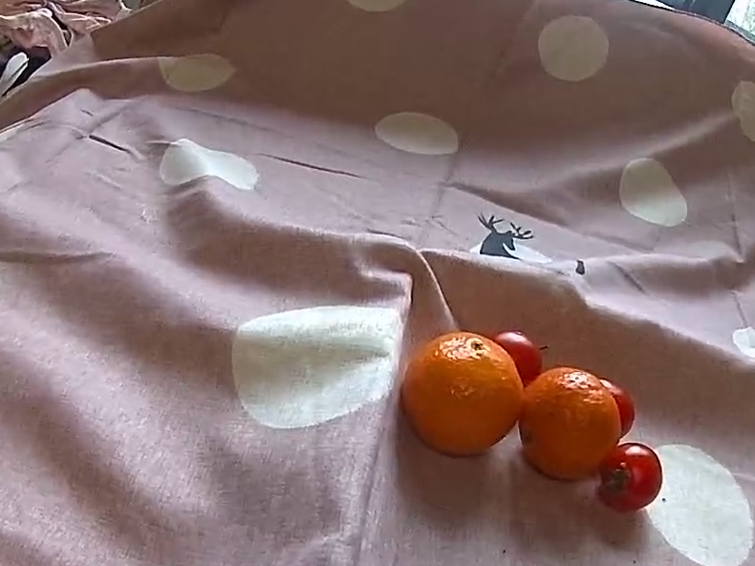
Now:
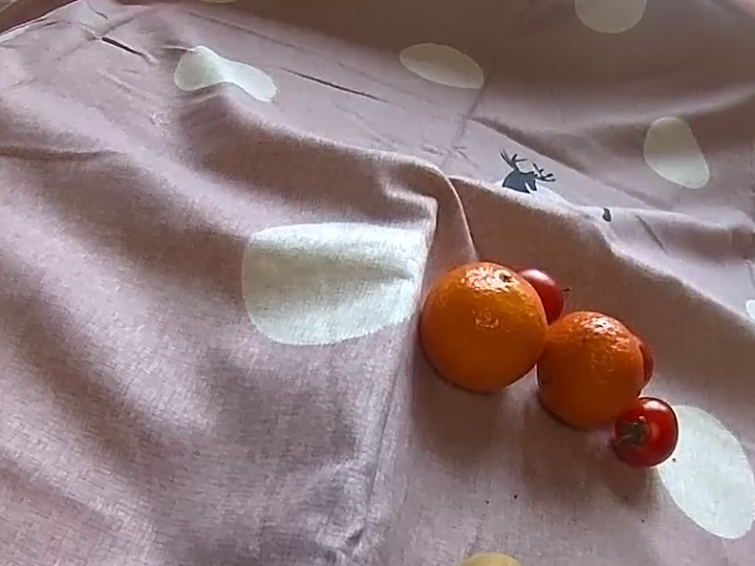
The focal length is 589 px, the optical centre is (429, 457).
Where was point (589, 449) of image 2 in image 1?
[577, 499]
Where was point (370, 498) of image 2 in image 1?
[357, 565]
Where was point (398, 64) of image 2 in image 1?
[373, 138]
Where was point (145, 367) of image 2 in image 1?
[150, 457]
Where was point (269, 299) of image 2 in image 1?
[259, 386]
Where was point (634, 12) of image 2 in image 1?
[598, 57]
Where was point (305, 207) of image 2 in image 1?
[288, 295]
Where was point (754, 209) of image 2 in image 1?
[735, 239]
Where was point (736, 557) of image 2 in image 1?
out of view
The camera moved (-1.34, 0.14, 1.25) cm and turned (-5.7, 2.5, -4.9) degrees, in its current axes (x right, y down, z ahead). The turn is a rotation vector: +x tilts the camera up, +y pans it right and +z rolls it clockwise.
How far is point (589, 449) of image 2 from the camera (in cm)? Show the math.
Match in image 1: (577, 499)
Lens distortion: small
Corrected for the turn = (577, 499) rotated by (5.7, -2.5, 4.9) degrees = (548, 452)
Shift in x = 548 - 589 = -41 px
Pixels from centre = 548 - 429 = 119 px
Depth = (focal length · move right - pixels from centre · move ahead) / shift = (589 · (-1.34) - 119 · 1.25) / (-41) = (-789.26 - 148.75) / (-41) = -938.01 / (-41) = 22.9 cm
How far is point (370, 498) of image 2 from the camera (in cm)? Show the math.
Match in image 1: (357, 565)
Lens distortion: small
Corrected for the turn = (357, 565) rotated by (5.7, -2.5, 4.9) degrees = (325, 498)
Shift in x = 325 - 370 = -45 px
Pixels from centre = 325 - 429 = -104 px
Depth = (focal length · move right - pixels from centre · move ahead) / shift = (589 · (-1.34) - (-104) · 1.25) / (-45) = (-789.26 - (-130)) / (-45) = -659.26 / (-45) = 14.7 cm
